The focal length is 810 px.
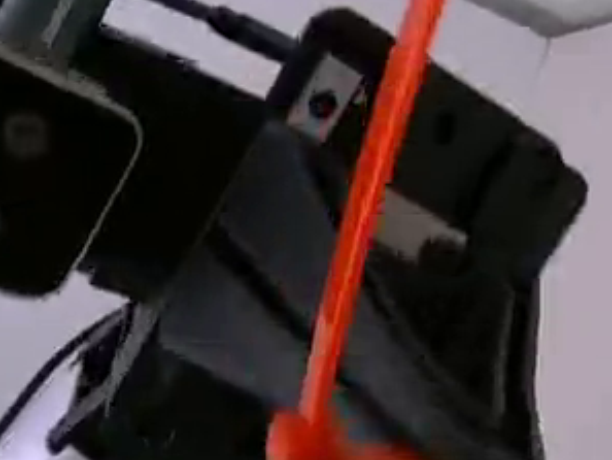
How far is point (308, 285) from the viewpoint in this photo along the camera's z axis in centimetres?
13.4

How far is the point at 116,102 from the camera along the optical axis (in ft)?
0.555

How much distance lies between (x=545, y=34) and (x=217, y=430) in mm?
874

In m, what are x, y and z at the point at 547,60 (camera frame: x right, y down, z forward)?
(0.280, -0.195, 0.936)

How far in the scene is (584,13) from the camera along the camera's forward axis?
0.890 meters

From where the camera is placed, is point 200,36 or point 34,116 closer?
point 34,116

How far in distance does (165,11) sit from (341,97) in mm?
724

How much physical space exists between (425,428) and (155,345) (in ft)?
0.252

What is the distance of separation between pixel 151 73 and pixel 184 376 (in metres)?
0.064

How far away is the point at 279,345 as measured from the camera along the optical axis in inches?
5.20

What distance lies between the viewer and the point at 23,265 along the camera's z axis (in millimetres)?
155

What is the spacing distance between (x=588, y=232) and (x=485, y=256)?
24.02 inches

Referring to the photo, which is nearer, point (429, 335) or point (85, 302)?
point (429, 335)

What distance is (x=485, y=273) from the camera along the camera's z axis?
0.160 meters

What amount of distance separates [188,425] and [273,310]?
0.049 m

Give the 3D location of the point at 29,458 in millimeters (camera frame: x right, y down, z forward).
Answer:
(-96, 80, 280)

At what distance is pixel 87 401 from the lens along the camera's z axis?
27.3 centimetres

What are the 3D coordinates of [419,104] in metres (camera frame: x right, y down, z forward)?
(0.024, -0.027, 0.174)

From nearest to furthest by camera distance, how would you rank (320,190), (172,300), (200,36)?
(320,190)
(172,300)
(200,36)

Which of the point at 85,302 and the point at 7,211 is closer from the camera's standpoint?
the point at 7,211

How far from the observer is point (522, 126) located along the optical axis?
17.9 cm

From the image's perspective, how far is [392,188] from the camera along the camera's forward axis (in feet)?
0.540

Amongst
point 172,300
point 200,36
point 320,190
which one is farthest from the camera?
point 200,36
